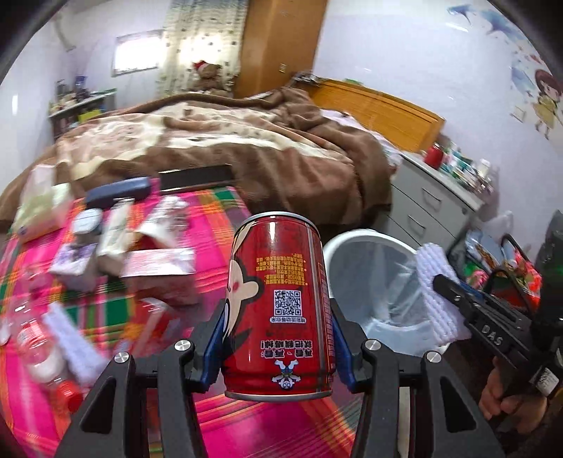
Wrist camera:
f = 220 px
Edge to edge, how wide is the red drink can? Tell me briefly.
The span of the red drink can from edge to edge is 1.9 inches.
